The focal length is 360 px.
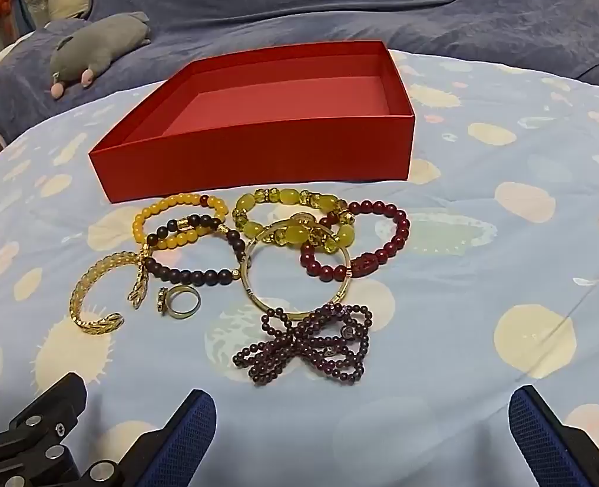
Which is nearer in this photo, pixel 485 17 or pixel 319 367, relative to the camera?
pixel 319 367

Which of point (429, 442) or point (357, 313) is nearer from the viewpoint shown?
point (429, 442)

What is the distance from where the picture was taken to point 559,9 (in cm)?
84.0

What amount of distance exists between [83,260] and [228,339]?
14.6 cm

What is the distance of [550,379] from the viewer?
12.7 centimetres

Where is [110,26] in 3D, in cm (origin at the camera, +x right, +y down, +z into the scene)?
(-69.9, -77.9, 100.0)

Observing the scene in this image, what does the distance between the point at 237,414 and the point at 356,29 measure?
994 millimetres

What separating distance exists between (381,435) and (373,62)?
409mm

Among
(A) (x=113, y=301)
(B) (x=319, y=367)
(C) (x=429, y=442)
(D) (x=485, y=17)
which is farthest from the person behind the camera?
(D) (x=485, y=17)

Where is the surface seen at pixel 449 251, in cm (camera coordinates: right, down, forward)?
(8.4, 0.3, 19.4)

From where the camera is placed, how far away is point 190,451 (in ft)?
0.31

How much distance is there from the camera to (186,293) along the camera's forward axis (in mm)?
199

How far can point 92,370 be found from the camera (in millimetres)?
169

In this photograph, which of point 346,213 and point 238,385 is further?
point 346,213

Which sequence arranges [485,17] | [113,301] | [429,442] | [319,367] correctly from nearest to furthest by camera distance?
[429,442], [319,367], [113,301], [485,17]

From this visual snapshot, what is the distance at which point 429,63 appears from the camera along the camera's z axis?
1.498 feet

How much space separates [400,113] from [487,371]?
200 millimetres

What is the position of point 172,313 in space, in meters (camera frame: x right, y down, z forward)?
(-0.070, 0.036, 0.188)

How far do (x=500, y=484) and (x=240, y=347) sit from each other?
130mm

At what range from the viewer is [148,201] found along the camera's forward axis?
27.4cm

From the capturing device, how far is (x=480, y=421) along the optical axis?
122 millimetres

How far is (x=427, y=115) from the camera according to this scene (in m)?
0.32

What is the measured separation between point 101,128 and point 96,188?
7.45 inches
